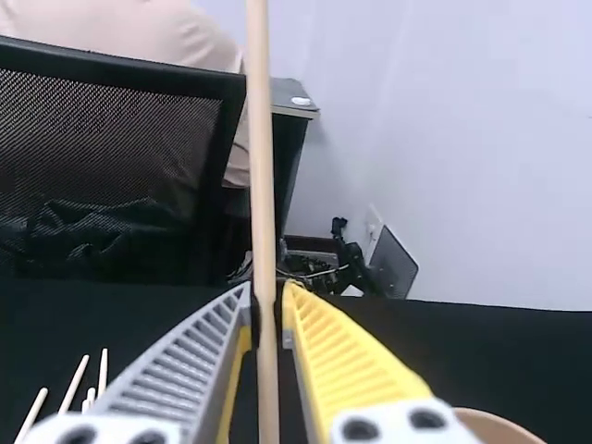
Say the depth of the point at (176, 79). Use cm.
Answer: Around 59.1cm.
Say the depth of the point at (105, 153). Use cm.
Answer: Around 65.3cm.
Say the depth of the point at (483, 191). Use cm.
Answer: Around 104.6cm.
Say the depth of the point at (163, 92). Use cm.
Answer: Around 60.0cm.
